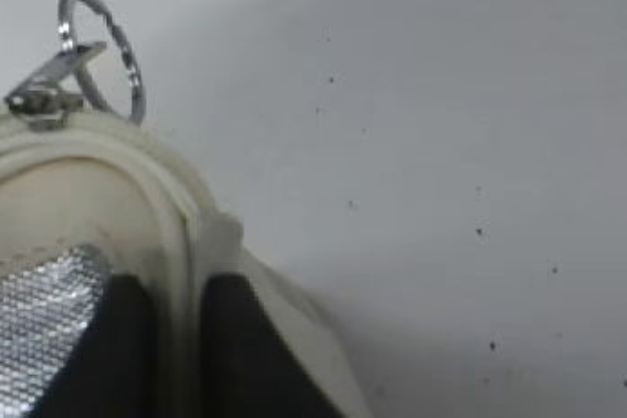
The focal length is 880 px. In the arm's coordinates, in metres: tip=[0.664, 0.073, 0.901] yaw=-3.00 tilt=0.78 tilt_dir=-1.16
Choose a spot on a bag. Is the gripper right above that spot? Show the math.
Bag: at (2, 389)
Where the gripper would land: (301, 406)
Gap right in the image ≈ -0.021 m
Gap up in the image ≈ -0.004 m
Image right, in the arm's axes = (cos(yaw), sin(yaw)) = (cos(-3.00), sin(-3.00)) = (-0.990, -0.141)
Image up, in the arm's axes = (-sin(yaw), cos(yaw)) = (0.141, -0.990)
Move = gap right × image right + gap up × image up = -0.021 × (-0.990, -0.141) + (-0.004) × (0.141, -0.990) = (0.020, 0.007) m
Goal = tip + move = (0.664, 0.073) + (0.020, 0.007) = (0.684, 0.080) m
Length of the move = √(0.020² + 0.007²) = 0.021 m
Lined up (within 0.02 m)? 0.021 ≥ 0.02, so no
